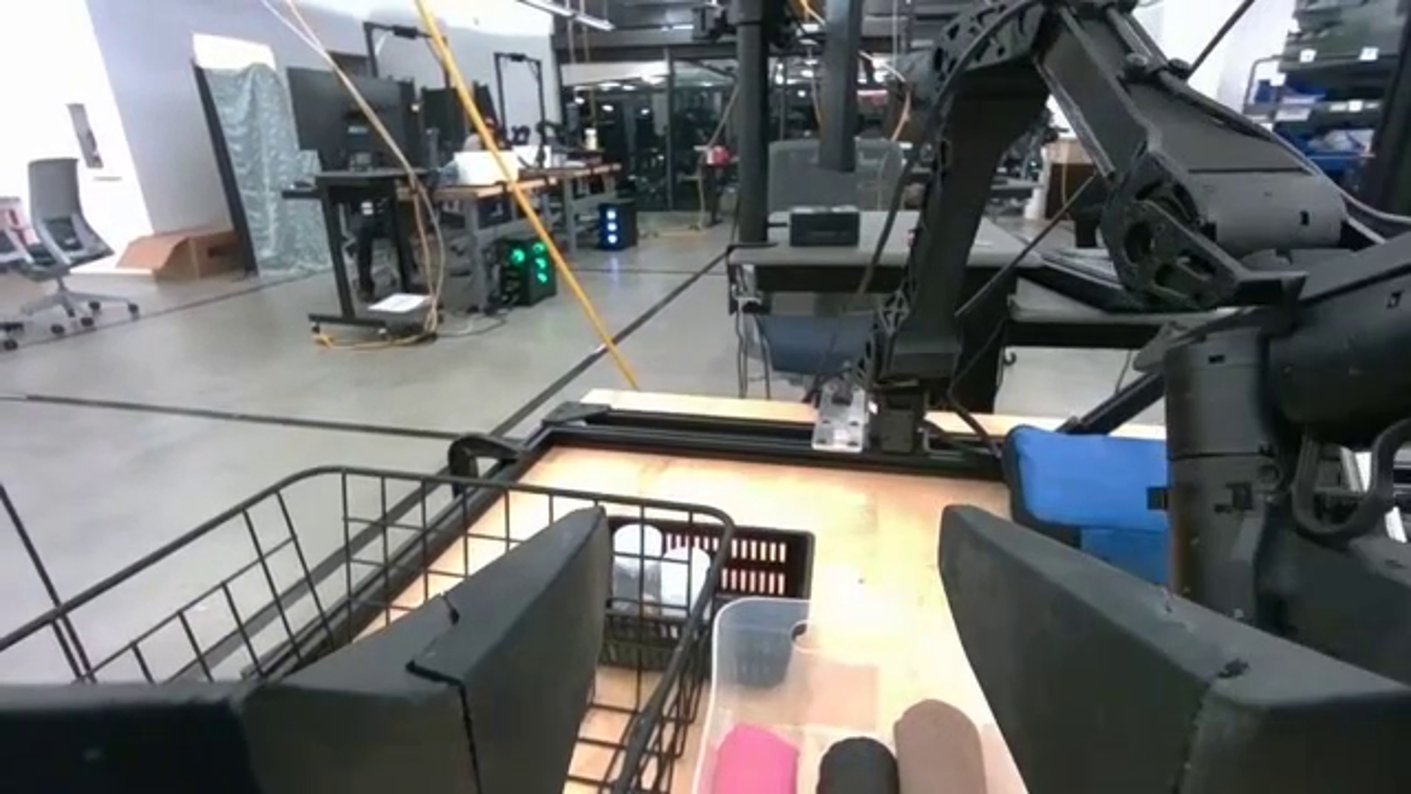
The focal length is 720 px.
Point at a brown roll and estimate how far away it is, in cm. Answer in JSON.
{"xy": [938, 735], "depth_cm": 33.0}
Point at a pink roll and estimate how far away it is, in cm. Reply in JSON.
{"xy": [757, 759], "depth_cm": 32.6}
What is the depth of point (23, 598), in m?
1.877
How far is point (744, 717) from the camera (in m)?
0.411
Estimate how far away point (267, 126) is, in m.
4.898
